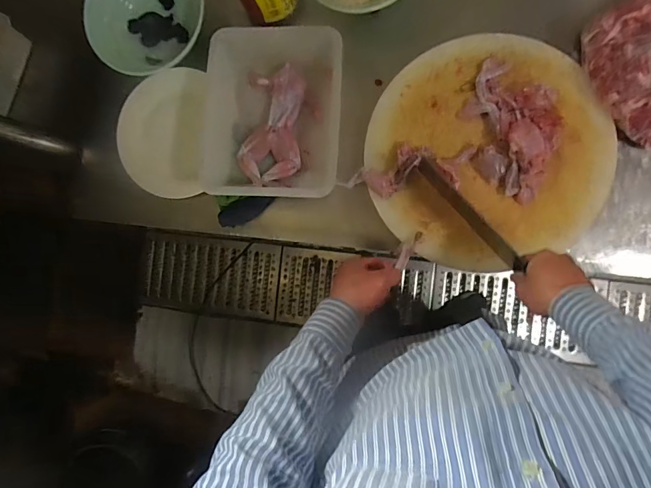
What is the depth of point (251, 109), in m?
0.633
